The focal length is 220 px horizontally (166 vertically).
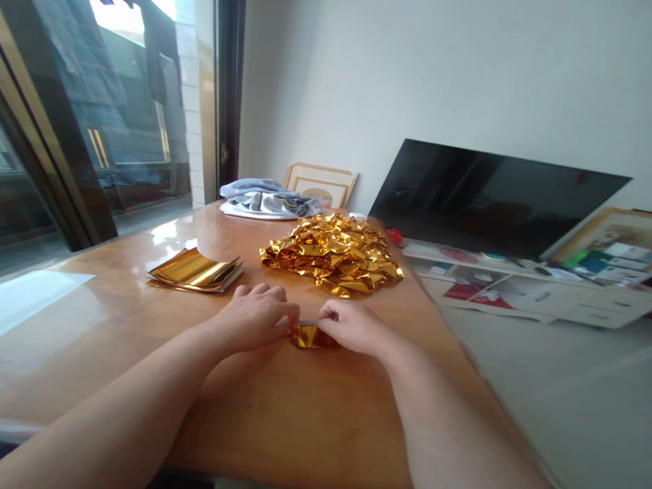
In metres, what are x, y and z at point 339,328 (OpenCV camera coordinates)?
(0.017, 0.154, 0.296)

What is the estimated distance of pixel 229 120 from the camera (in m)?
1.145

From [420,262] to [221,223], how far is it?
152.4 cm

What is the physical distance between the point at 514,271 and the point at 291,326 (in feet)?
5.975

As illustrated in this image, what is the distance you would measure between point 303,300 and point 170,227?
4.061 m

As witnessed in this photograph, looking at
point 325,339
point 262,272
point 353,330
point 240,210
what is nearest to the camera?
point 353,330

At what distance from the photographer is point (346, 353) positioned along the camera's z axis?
325 millimetres

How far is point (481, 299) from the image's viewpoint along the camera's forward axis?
1826 mm

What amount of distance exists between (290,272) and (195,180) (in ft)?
4.383

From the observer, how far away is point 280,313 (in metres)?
0.284

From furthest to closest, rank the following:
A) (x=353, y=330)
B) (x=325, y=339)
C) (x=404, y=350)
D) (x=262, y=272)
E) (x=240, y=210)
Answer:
1. (x=240, y=210)
2. (x=262, y=272)
3. (x=325, y=339)
4. (x=353, y=330)
5. (x=404, y=350)

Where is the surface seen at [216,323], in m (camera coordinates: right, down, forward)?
(-0.128, 0.122, 0.236)

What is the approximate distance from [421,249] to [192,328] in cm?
153.0

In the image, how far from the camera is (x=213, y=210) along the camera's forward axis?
4.830ft

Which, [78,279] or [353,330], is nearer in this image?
[353,330]

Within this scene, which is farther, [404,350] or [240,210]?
[240,210]

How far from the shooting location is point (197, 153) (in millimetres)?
1272

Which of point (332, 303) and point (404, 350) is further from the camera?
point (332, 303)

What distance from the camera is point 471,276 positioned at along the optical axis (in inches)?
71.53

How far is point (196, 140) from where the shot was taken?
1222mm

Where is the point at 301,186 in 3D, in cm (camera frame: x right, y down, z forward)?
(-18.6, -54.8, 157.1)

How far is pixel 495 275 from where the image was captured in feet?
6.334

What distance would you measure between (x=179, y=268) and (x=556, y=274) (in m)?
2.314
